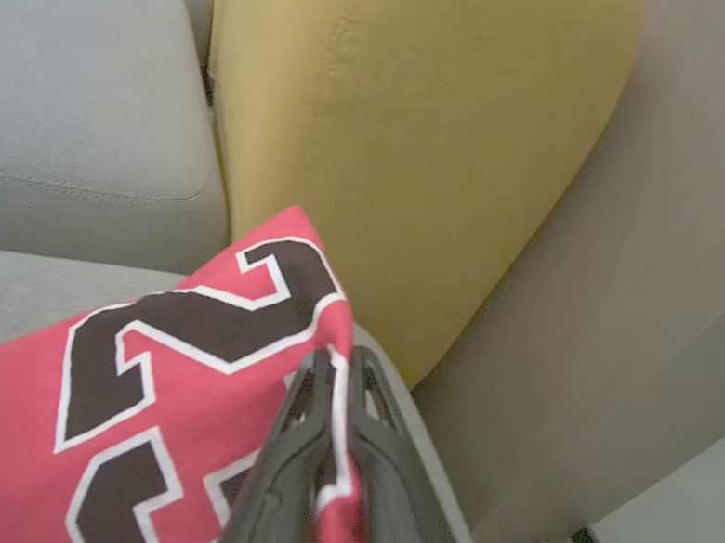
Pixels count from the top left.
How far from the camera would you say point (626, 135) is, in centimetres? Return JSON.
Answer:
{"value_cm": 47.2}
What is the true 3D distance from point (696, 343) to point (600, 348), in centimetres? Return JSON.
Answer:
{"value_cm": 8.4}
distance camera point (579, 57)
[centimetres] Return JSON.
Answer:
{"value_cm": 39.3}
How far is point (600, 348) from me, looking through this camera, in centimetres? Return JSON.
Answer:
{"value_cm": 45.6}
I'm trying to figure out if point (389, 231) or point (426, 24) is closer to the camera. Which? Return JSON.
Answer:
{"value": "point (426, 24)"}
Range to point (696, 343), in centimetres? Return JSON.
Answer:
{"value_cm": 38.6}
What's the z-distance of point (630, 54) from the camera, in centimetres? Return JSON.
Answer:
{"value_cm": 40.5}
